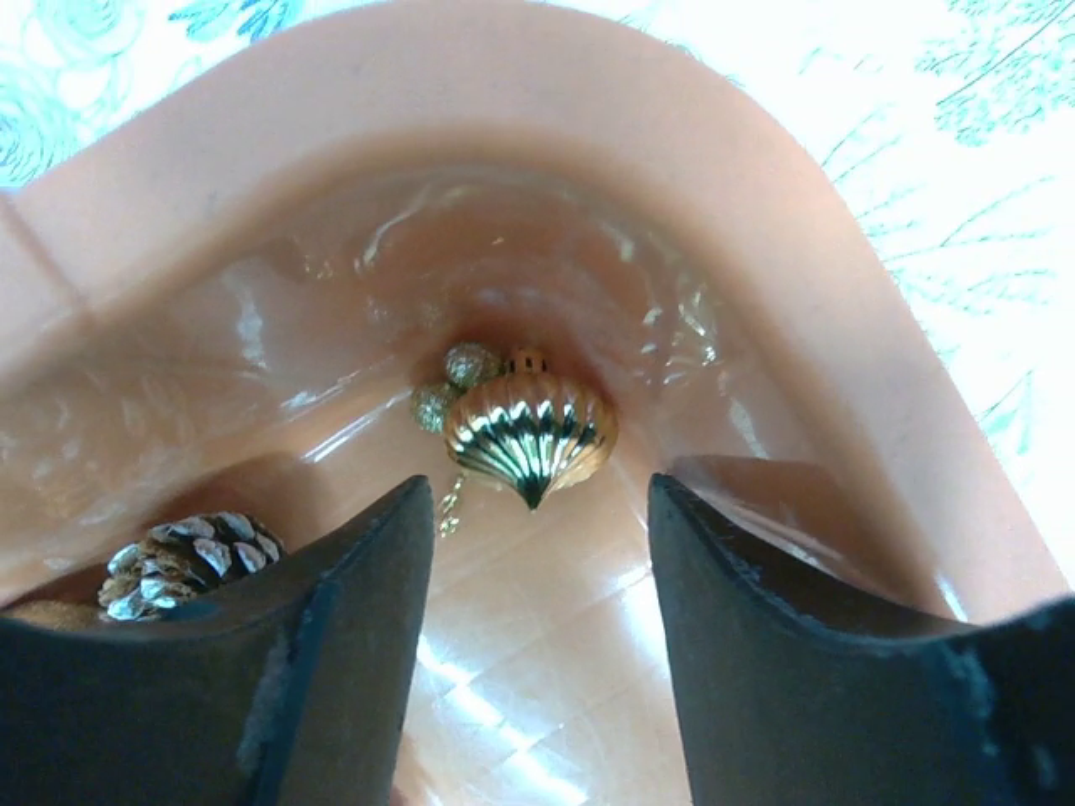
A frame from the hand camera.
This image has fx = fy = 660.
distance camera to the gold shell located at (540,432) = 14.5 cm
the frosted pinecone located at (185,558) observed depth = 14.5 cm
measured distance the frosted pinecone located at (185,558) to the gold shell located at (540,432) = 8.4 cm
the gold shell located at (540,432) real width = 3.4 cm
